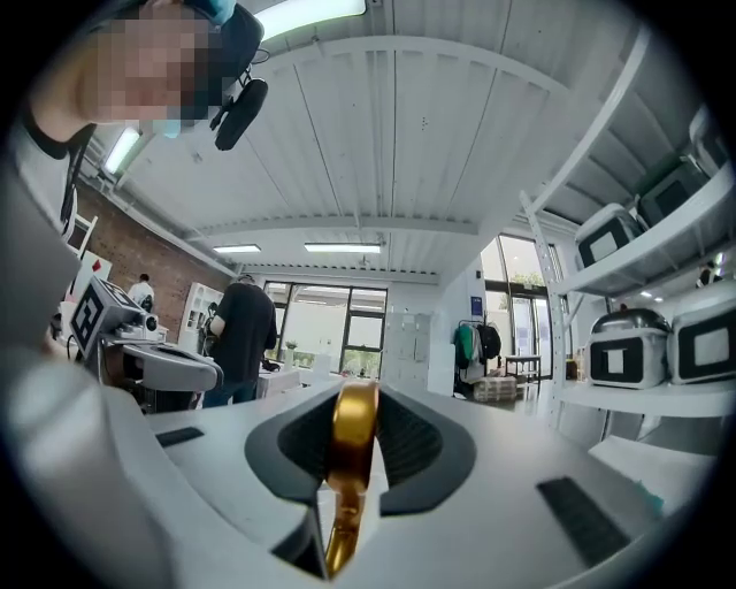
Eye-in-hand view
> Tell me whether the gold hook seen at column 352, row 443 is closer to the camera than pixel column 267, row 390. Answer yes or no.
yes
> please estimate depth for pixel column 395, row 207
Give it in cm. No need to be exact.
around 201 cm
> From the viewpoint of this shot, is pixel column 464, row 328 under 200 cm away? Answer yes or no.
no
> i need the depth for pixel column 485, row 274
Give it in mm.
around 3430 mm
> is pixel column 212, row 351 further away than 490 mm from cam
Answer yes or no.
yes
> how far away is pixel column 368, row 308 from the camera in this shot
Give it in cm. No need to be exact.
around 380 cm
